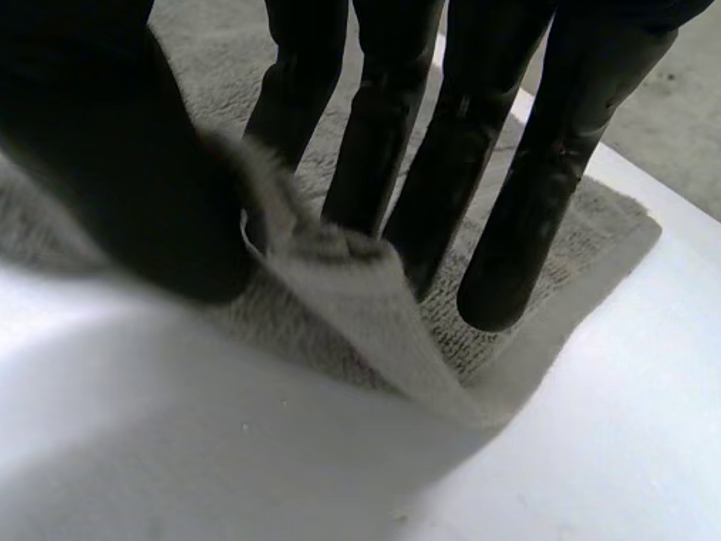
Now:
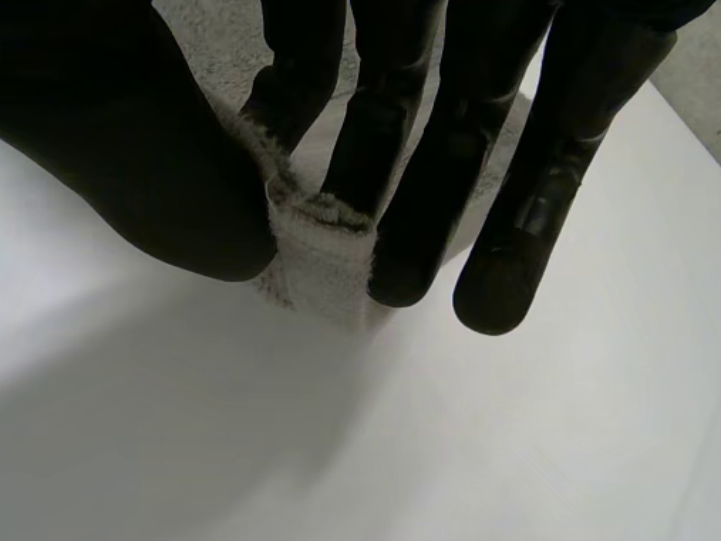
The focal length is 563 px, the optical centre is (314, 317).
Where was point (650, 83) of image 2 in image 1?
[700, 210]
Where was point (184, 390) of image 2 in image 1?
out of view
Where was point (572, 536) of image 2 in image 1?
out of view
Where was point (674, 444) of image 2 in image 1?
out of view
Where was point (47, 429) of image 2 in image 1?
out of view
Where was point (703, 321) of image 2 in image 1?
out of view
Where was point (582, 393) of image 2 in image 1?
out of view
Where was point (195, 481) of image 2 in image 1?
out of view
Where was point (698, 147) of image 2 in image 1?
out of view
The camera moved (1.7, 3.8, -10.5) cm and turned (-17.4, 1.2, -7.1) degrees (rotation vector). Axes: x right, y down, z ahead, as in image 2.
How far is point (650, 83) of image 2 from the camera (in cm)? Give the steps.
Same point in image 1: (700, 210)
Lens distortion: small
With the camera's turn undone = (700, 210) rotated by (17.4, -1.2, 7.1) degrees = (742, 75)
Parallax in x = 742 - 650 = 92 px
Pixels from centre = 742 - 314 = 428 px
Depth = (focal length * move right - pixels from centre * move ahead) / parallax = (563 * 1.7 - 428 * (-10.5)) / 92 = (957.1 - (-4494)) / 92 = 5451.1 / 92 = 59.3 cm
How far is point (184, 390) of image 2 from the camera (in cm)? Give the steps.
Same point in image 1: out of view, so can't triangulate
Depth by eye: about 19.1 cm
